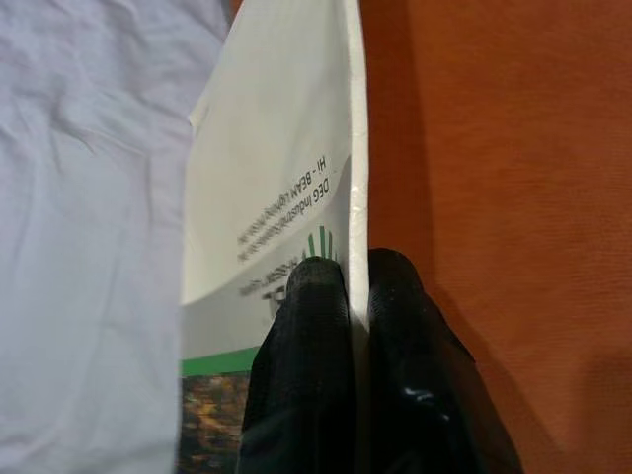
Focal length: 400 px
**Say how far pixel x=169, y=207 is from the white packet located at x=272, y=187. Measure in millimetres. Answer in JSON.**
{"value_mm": 148}

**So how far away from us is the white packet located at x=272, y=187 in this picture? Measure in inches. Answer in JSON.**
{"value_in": 5.6}

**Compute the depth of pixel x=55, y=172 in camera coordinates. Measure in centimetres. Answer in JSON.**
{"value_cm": 28.9}

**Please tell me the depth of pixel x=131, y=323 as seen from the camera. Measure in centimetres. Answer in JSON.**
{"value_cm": 24.6}

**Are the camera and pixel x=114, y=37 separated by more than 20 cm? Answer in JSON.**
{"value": true}

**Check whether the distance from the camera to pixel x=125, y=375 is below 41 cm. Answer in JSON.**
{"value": true}

